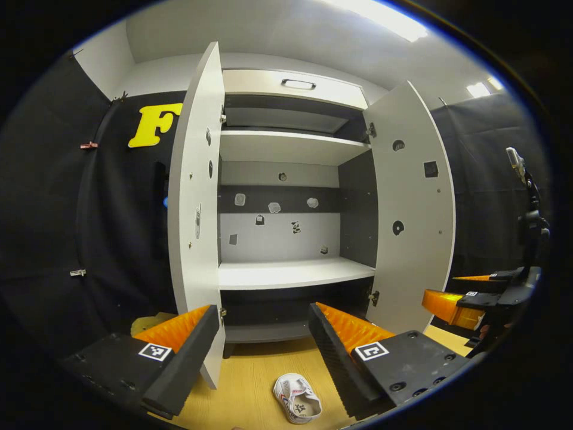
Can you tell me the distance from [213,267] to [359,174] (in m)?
0.57

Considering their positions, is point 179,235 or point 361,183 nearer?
point 179,235

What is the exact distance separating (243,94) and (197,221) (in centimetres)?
49.1

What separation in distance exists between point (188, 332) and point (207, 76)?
38.4cm

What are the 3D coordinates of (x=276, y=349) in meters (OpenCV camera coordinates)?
(-0.017, 0.509, 0.487)

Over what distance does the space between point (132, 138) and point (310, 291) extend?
46.89 inches

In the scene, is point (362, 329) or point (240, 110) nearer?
point (362, 329)

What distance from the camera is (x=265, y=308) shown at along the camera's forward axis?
609mm

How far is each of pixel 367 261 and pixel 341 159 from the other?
43.9 centimetres

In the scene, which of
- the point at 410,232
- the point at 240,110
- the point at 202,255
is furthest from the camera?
the point at 240,110

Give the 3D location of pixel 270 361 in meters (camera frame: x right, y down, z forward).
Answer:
(-0.029, 0.510, 0.422)

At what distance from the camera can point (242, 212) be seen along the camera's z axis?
706 mm

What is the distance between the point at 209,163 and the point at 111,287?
93.9cm

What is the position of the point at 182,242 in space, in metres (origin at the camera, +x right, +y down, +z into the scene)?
(-0.113, 0.034, 0.186)

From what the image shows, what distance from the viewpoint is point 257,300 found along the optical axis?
67.1 cm

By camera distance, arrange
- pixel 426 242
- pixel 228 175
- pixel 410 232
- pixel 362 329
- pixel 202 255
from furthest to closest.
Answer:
pixel 228 175, pixel 410 232, pixel 426 242, pixel 202 255, pixel 362 329

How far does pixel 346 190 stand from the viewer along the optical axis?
0.73 meters

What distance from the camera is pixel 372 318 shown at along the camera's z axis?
18.30 inches

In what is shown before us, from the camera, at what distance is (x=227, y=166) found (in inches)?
27.54

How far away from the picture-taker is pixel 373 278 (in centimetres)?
51.6

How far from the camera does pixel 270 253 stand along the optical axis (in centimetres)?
72.2

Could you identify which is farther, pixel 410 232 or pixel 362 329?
pixel 410 232

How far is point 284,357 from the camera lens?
444 millimetres
